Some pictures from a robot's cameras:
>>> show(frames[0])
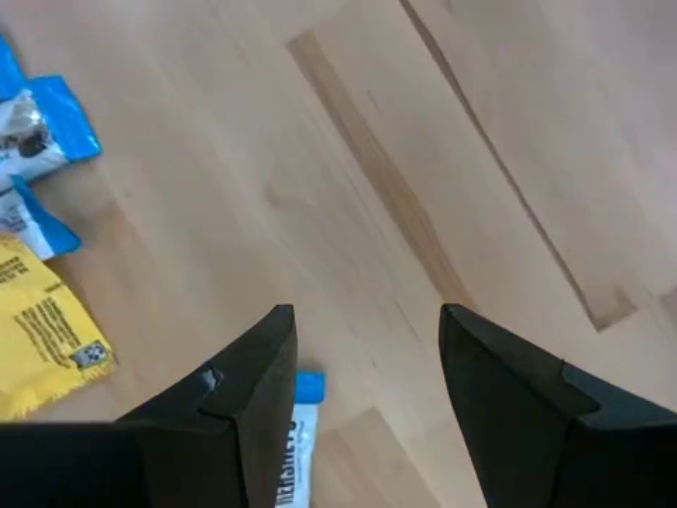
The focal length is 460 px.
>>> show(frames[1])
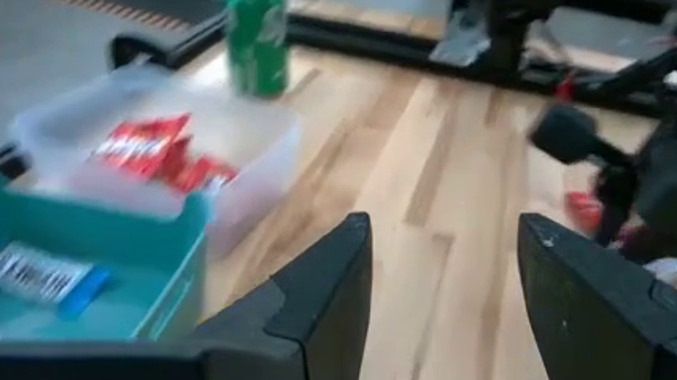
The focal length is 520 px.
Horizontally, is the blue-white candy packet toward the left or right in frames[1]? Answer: Left.
